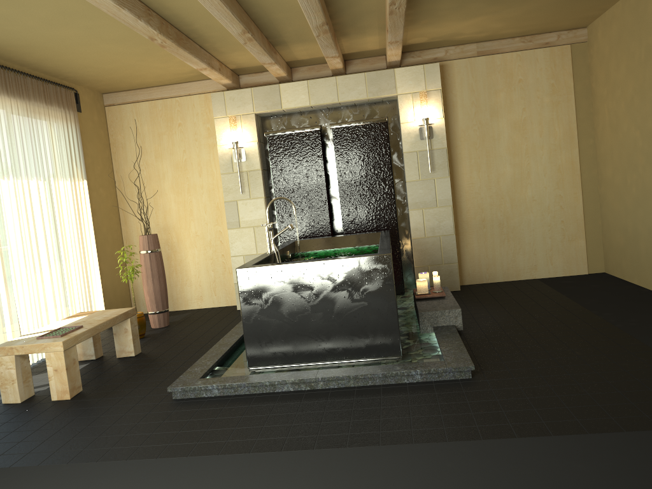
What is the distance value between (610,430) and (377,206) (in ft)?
12.7

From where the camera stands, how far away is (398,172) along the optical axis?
6349 mm

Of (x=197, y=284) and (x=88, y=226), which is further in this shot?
(x=197, y=284)

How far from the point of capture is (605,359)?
345cm

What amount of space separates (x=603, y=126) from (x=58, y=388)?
18.2ft

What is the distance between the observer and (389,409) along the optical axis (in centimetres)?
304

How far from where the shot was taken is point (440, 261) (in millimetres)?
6082

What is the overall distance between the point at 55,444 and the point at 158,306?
2833mm

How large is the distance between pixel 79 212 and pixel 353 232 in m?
2.87

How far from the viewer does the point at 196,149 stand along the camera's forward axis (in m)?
6.60

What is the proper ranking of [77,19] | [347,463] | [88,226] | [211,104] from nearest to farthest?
1. [347,463]
2. [77,19]
3. [88,226]
4. [211,104]

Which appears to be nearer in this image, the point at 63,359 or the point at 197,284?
the point at 63,359

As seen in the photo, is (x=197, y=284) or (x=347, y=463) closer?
(x=347, y=463)

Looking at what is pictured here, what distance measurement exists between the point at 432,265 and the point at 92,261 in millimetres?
3630

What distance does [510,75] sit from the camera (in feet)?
20.2

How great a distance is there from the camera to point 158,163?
21.9ft

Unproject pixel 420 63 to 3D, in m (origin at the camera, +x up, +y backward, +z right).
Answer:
(1.91, -6.26, 1.05)

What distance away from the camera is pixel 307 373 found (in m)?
3.56

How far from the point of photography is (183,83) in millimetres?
6546

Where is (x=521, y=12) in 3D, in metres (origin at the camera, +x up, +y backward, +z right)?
(2.07, -5.22, 1.80)

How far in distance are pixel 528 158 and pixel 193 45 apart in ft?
12.1

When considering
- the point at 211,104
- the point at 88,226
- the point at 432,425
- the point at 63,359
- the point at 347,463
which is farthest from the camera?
the point at 211,104

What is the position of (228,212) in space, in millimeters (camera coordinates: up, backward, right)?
(262, -6288, -1089)
